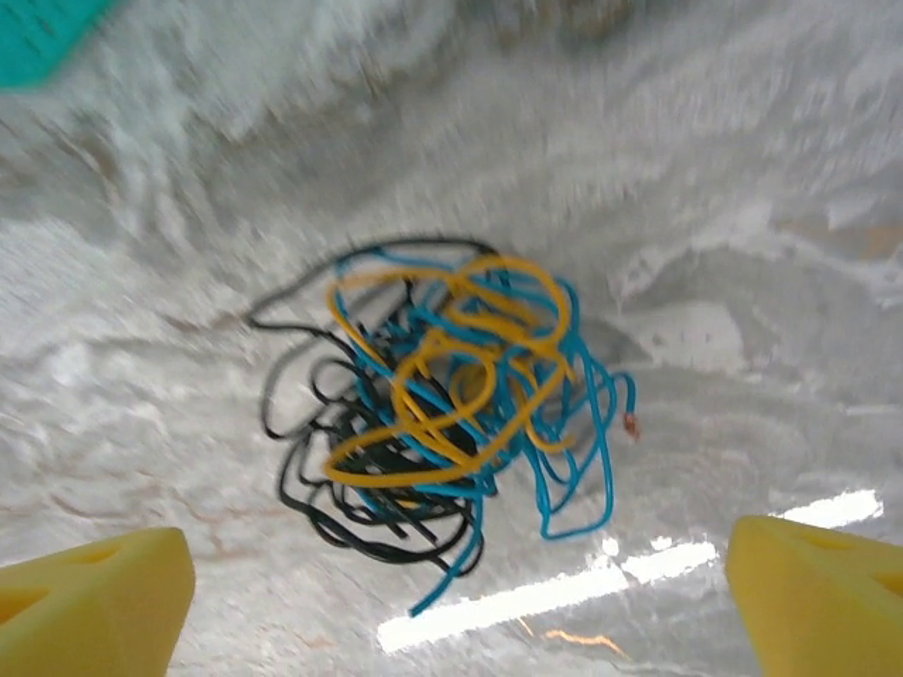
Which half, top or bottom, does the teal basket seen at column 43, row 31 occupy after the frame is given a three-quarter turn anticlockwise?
top

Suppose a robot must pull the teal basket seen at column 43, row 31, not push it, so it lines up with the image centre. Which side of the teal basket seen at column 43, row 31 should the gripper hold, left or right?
right

